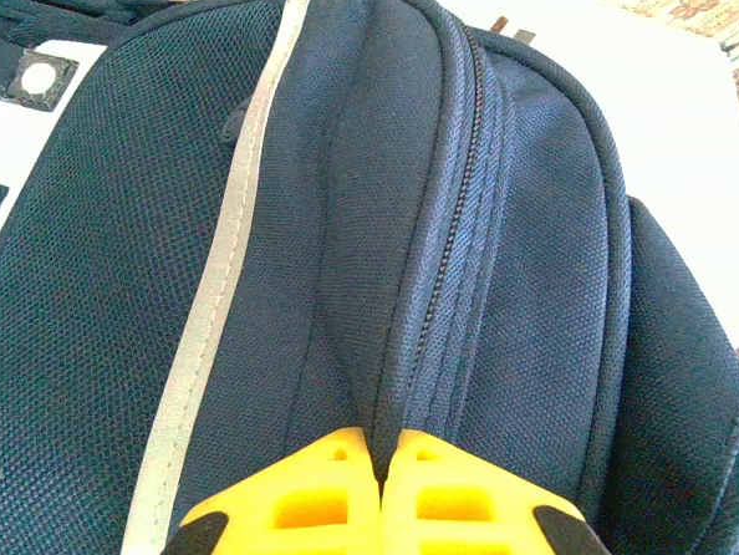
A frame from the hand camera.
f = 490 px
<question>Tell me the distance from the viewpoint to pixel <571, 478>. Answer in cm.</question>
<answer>10.4</answer>
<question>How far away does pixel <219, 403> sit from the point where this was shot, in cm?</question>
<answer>11.8</answer>
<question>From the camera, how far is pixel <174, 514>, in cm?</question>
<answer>11.5</answer>
